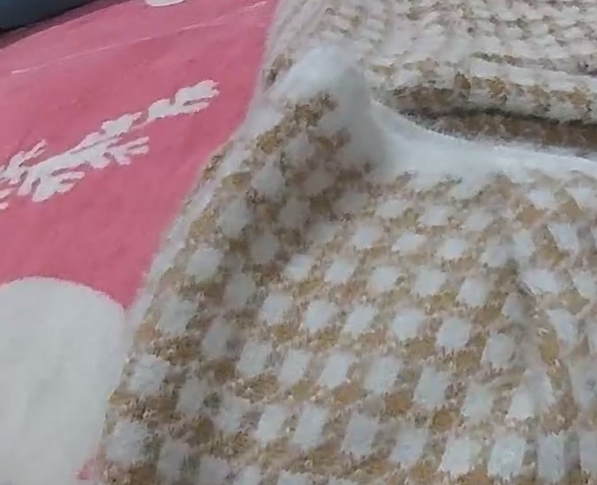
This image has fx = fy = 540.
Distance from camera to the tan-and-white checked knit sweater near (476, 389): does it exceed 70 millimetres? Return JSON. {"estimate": true}
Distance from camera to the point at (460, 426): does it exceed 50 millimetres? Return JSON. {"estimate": true}
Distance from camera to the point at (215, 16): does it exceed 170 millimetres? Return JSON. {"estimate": true}
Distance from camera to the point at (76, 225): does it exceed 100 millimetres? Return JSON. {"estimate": true}
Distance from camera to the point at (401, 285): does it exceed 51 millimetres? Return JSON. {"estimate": true}
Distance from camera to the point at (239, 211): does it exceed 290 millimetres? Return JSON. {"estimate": false}
